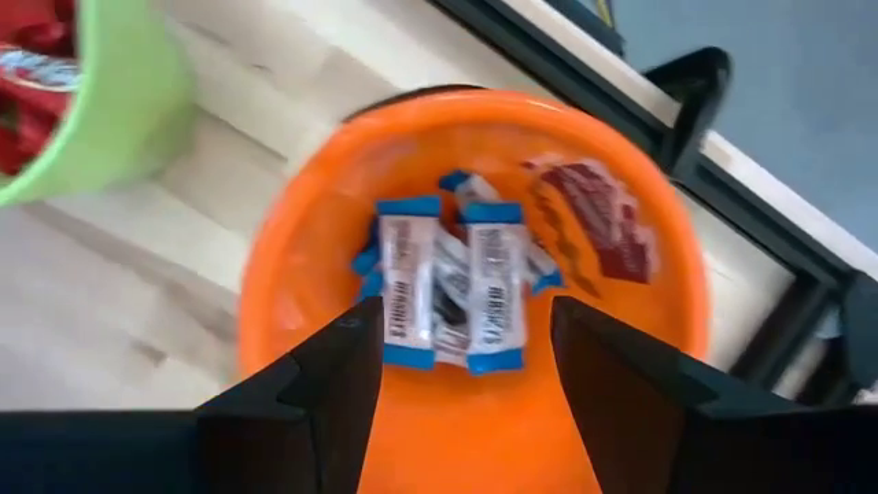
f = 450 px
Which direction, right or left, would a robot push the green bucket at (120, 136) to get it to the orange bucket at (473, 434)?
Right.
If someone slid the green bucket at (120, 136) over to the orange bucket at (473, 434), would it travel up or down in the frame?
Down.
